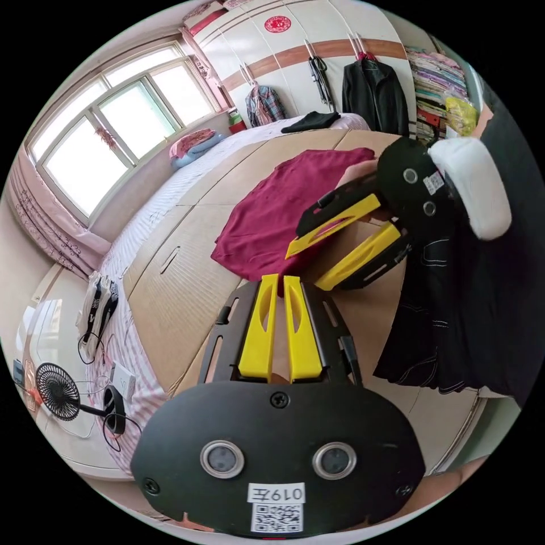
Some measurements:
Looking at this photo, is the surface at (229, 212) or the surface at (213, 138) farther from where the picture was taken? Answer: The surface at (213, 138).
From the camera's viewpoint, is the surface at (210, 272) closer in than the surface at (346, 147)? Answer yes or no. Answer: Yes.
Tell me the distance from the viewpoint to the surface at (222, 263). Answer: 0.498 m.
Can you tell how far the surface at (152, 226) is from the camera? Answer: 1.281 m.
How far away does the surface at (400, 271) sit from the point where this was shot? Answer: 0.312 m.
